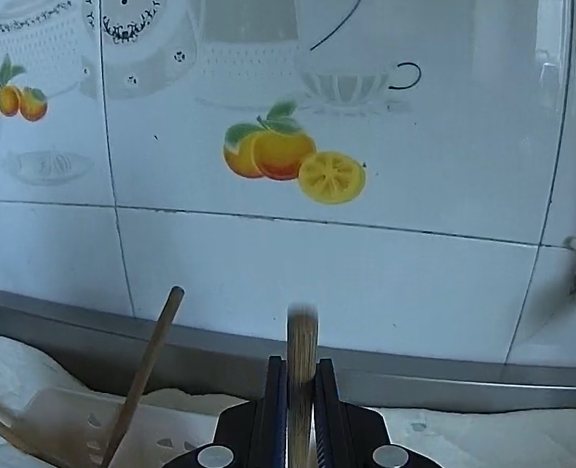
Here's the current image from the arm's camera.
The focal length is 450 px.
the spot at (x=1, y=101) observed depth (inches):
13.2
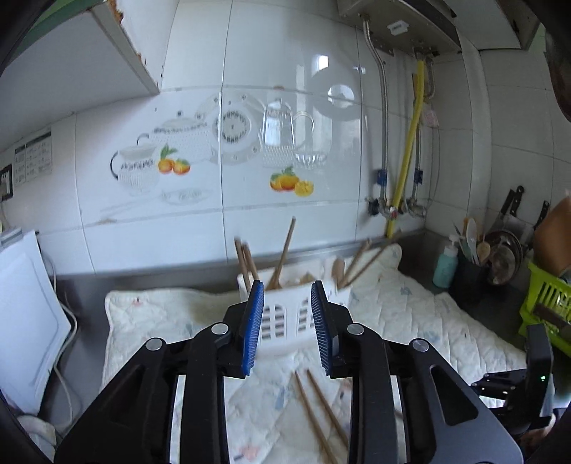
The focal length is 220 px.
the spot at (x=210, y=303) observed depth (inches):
16.8
